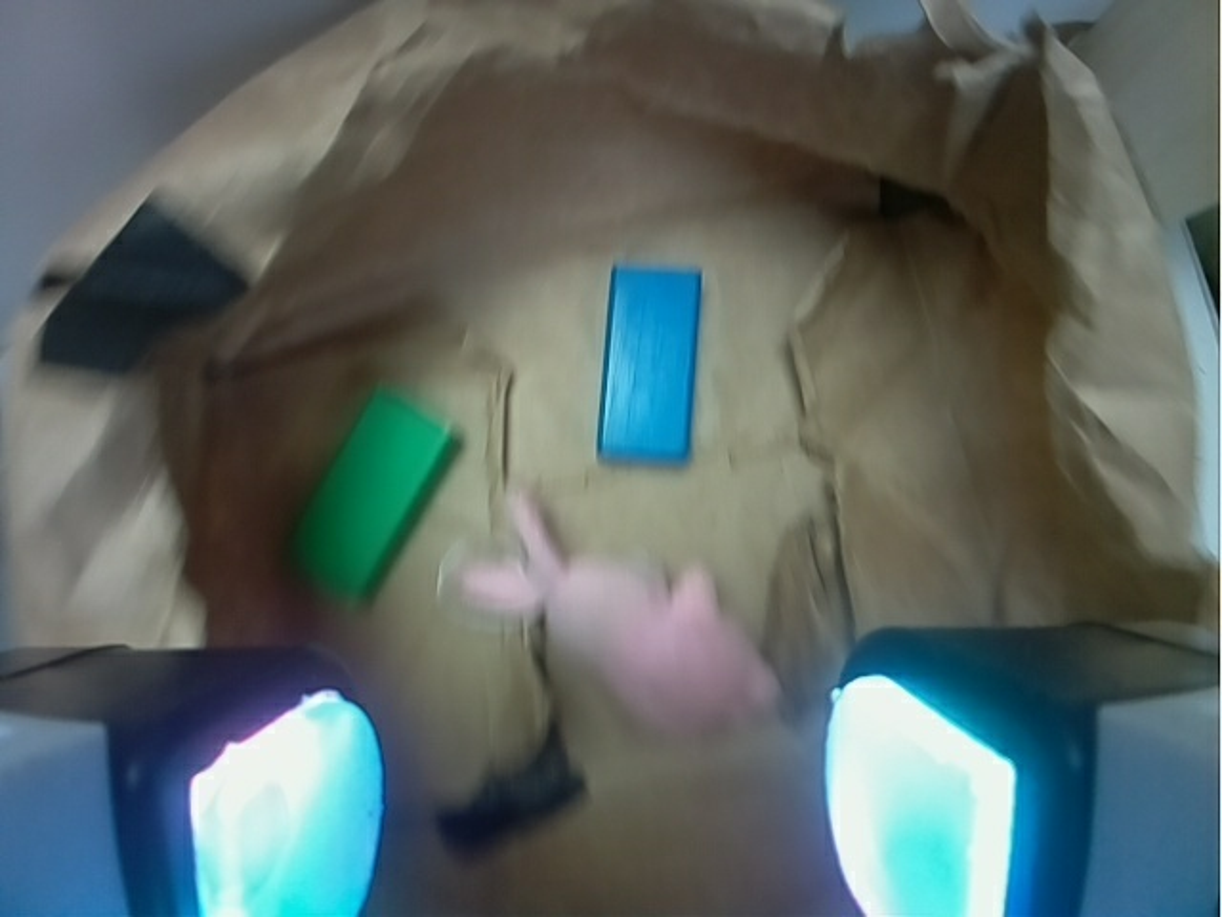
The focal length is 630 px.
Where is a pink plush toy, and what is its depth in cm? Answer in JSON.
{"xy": [642, 619], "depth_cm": 18.2}
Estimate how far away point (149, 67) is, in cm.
22.1
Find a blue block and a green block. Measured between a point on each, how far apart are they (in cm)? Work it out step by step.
Blue block: pixel (650, 362), depth ≈ 20.3 cm
Green block: pixel (373, 491), depth ≈ 20.2 cm
Offset in the image plane ≈ 9.8 cm
Depth offset = 20.3 - 20.2 = 0.1 cm
Total distance = √(offset in the image plane² + depth offset²) = √(9.8² + 0.1²) = 9.8 cm
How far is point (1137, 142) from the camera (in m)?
0.19
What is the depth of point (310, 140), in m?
0.12
